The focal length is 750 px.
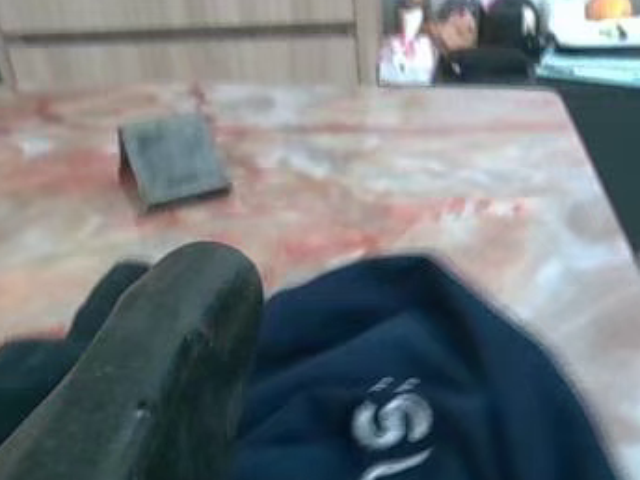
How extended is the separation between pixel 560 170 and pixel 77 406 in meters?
0.49

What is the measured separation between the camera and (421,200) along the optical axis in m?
0.48

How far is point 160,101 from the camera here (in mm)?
712

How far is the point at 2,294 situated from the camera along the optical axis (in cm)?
40.4

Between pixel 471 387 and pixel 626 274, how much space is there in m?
0.18

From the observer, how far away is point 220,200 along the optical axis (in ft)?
1.61

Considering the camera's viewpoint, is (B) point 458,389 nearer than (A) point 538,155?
Yes

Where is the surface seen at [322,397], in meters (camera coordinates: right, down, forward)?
(0.001, 0.050, 0.237)

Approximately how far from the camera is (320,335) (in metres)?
0.28

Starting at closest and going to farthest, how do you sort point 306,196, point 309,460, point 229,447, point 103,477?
point 103,477 → point 229,447 → point 309,460 → point 306,196

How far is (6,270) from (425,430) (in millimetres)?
291

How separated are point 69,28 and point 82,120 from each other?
1.610 feet

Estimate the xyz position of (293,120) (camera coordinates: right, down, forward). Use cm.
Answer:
(-2.2, -10.0, 63.8)

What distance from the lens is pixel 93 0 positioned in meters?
1.09

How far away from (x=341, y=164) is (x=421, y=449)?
1.131 feet

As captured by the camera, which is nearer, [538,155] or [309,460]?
[309,460]

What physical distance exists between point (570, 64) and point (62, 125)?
2.977ft

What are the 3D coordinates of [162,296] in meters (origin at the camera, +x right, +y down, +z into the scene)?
(-0.017, 0.006, 0.084)

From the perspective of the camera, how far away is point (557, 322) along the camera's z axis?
1.113ft

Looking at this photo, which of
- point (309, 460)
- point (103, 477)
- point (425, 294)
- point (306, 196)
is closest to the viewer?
point (103, 477)

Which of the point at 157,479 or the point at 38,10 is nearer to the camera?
the point at 157,479

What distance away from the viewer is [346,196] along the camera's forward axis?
0.49 metres

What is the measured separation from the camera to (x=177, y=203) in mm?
492
